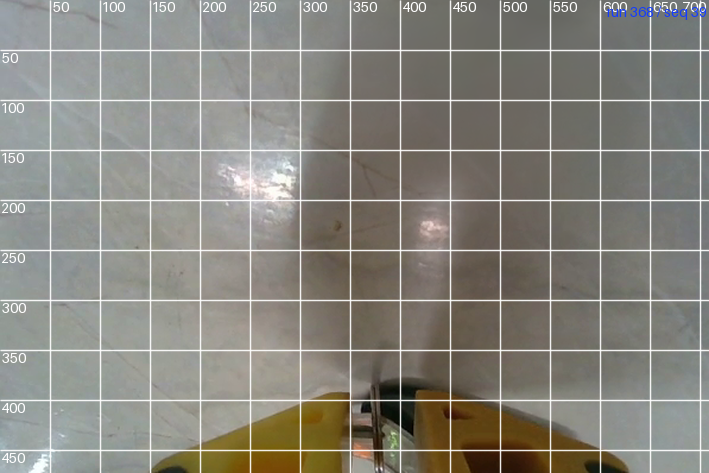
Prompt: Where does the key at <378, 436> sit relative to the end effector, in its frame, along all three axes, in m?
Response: left 0.001 metres, then down 0.011 metres, then forward 0.005 metres

